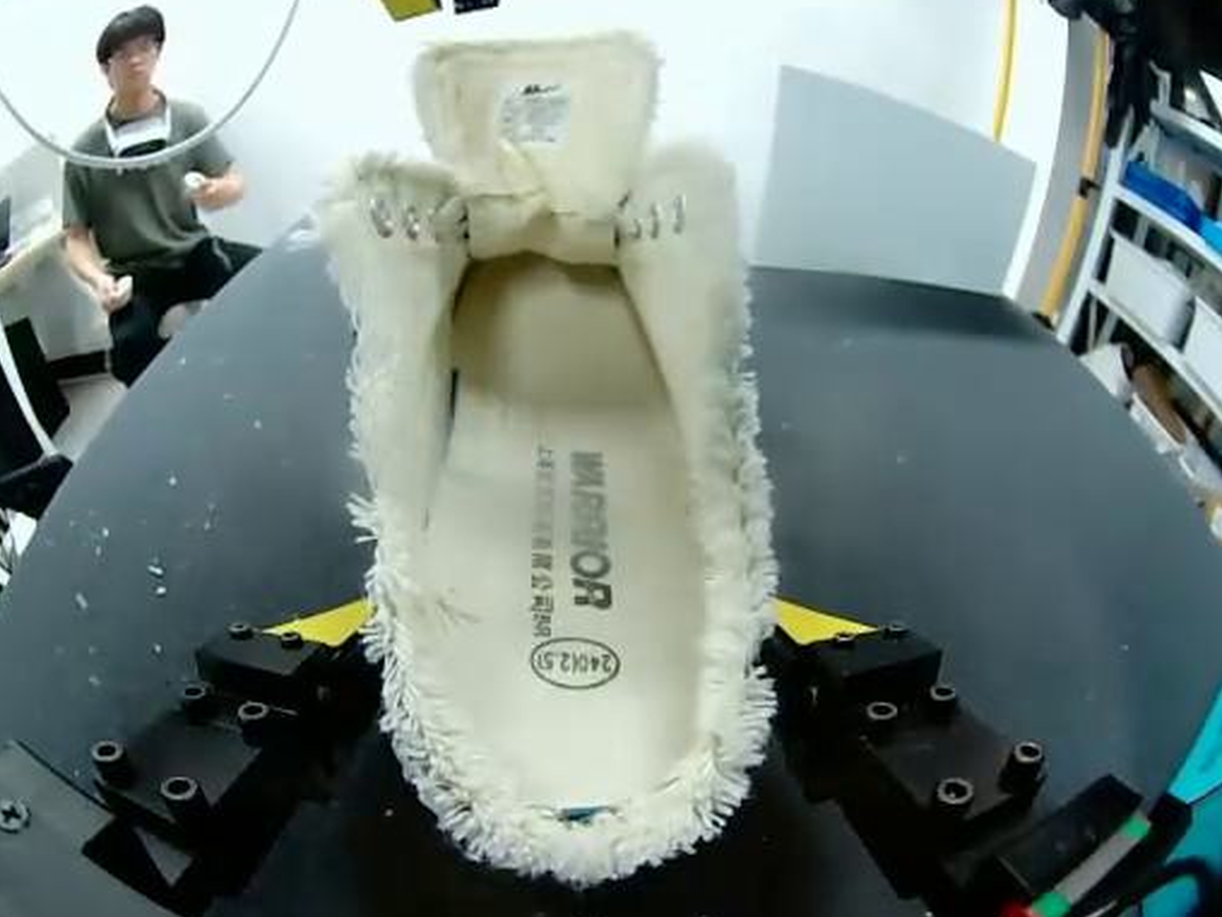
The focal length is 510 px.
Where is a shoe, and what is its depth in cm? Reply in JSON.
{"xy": [540, 280], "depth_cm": 16.2}
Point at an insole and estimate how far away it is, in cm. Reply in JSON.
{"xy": [561, 564], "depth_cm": 10.9}
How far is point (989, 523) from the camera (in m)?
0.144
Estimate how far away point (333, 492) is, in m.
0.155
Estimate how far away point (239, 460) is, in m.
0.164
